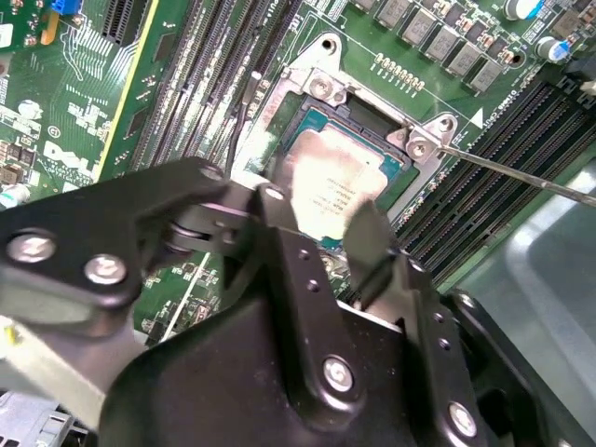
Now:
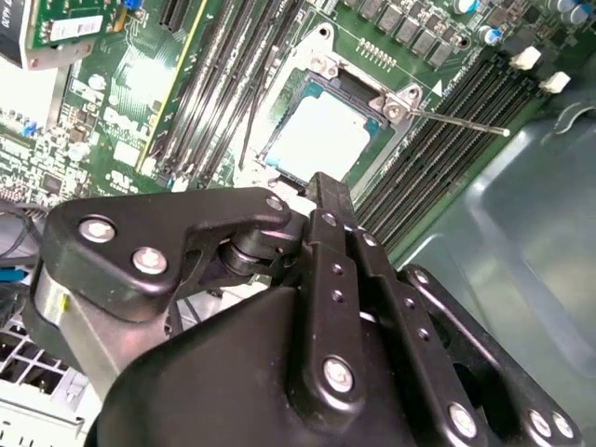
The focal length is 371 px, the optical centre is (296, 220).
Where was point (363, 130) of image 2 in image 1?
[379, 172]
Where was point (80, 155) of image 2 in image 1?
[17, 199]
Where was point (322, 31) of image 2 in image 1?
[326, 43]
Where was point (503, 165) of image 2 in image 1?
[557, 213]
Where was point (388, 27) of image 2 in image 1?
[417, 38]
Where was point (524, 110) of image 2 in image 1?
[592, 146]
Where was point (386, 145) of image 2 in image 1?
[408, 189]
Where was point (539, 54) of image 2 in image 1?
out of view
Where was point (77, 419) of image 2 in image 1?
out of view
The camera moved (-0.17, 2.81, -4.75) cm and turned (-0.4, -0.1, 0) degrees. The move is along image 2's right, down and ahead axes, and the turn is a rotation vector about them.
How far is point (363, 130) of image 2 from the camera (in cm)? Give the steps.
In image 1: (379, 172)
Lens distortion: small
Corrected for the turn = (379, 172) rotated by (0.4, 0.1, 0) degrees = (380, 169)
Shift in y = 169 − 130 = 39 px
Pixels from centre = 169 − 220 = -51 px
Depth = (focal length × move down − pixels from centre × move ahead) ÷ shift = (371 × 2.81 − (-51) × (-4.75)) ÷ 39 = (1042.51 − 242.25) ÷ 39 = 800.26 ÷ 39 = 20.5 cm
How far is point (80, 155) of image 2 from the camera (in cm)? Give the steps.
In image 1: (17, 199)
Lens distortion: small
Corrected for the turn = (17, 199) rotated by (0.4, 0.1, 0) degrees = (18, 196)
Shift in x = 18 − 80 = -62 px
Pixels from centre = 18 − 296 = -278 px
Depth = (focal length × move right − pixels from centre × move ahead) ÷ shift = (371 × (-0.17) − (-278) × (-4.75)) ÷ (-62) = (-63.07 − 1320.5) ÷ (-62) = -1383.57 ÷ (-62) = 22.3 cm
